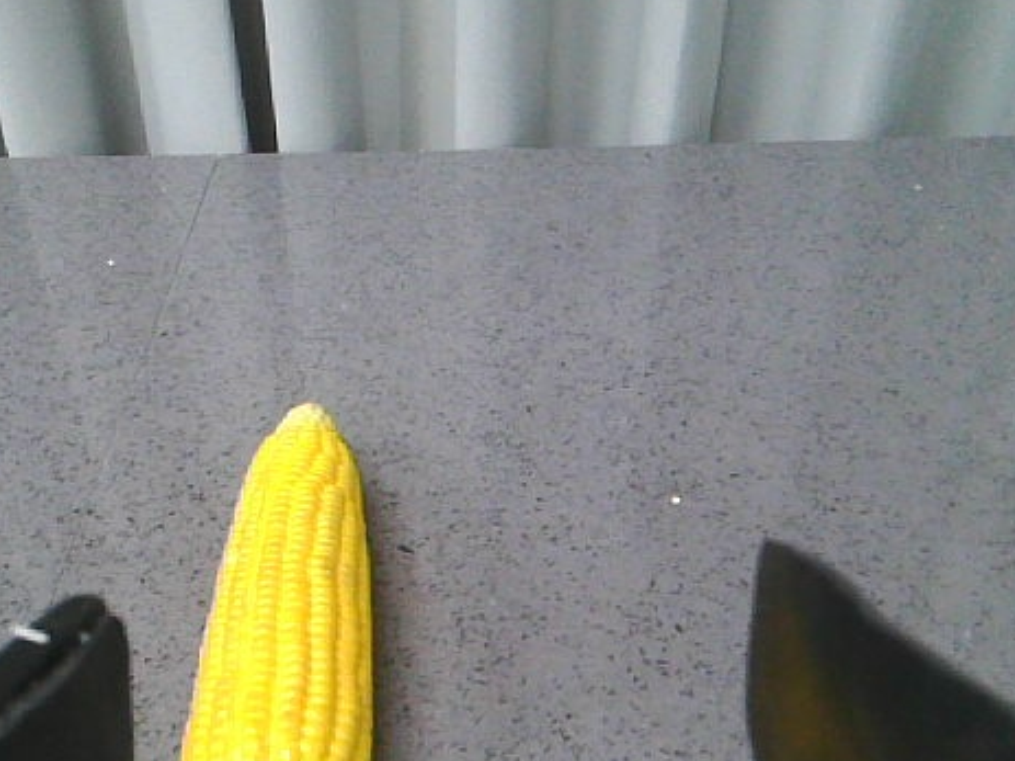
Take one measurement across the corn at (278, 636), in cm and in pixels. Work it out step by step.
True size ≈ 4.9 cm
Endpoints: (207, 624), (374, 654)
Apparent size = √((374 − 207)² + (654 − 624)²) = 170 px
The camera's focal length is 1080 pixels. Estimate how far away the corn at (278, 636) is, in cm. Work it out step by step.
Distance = focal length × true size / apparent size = 1080 × 4.9 / 170 = 31.1 cm
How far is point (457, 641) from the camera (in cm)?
36.0
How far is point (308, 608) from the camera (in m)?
0.312
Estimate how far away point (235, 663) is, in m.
0.298
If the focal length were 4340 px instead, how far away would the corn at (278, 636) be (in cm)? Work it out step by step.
Distance = focal length × true size / apparent size = 4340 × 4.9 / 170 = 125.1 cm
